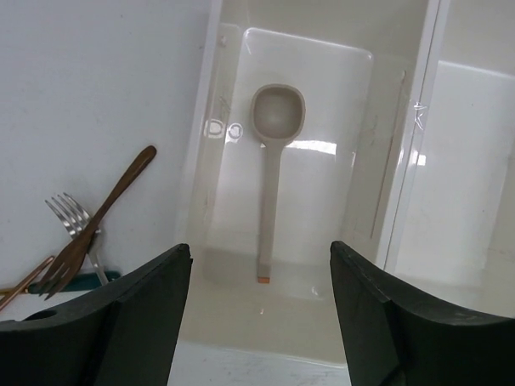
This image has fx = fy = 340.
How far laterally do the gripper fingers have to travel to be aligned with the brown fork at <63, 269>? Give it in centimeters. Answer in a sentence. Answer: Compared with the fingertips, the brown fork at <63, 269> sits off to the side by 18.8 cm to the left.
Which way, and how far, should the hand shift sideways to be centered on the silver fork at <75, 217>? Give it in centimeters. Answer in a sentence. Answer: I need to move sideways to line up with the silver fork at <75, 217>, and the move is 17.8 cm to the left.
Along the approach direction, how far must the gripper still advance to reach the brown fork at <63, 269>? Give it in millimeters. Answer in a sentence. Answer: The approach-axis offset between the TCP and the brown fork at <63, 269> is 73 mm.
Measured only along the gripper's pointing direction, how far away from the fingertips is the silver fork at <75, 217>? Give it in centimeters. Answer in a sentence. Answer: Looking down the gripper's axis, the fingertips are behind the silver fork at <75, 217> by 11.2 cm.
